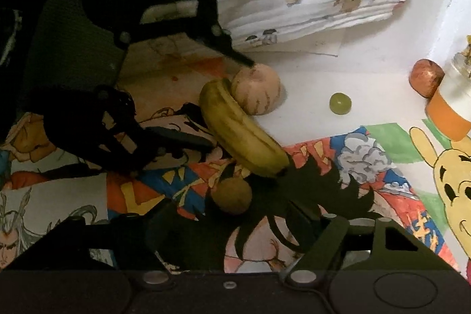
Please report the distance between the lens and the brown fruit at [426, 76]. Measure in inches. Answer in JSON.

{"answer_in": 11.5}

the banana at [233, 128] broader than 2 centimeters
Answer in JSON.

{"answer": true}

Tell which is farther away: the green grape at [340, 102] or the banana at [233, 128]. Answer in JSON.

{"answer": "green grape"}

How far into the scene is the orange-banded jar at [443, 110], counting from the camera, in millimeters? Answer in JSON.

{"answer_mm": 250}

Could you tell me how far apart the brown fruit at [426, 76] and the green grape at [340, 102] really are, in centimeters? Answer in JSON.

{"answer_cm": 19.4}

